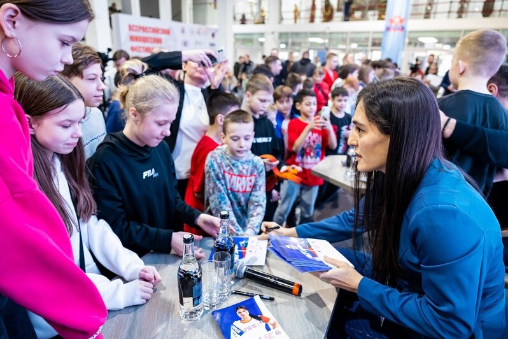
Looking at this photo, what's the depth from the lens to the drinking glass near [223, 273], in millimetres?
1017
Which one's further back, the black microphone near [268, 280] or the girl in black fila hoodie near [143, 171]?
girl in black fila hoodie
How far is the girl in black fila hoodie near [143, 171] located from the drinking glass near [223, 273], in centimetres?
53.8
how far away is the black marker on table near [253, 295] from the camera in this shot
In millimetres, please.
1020
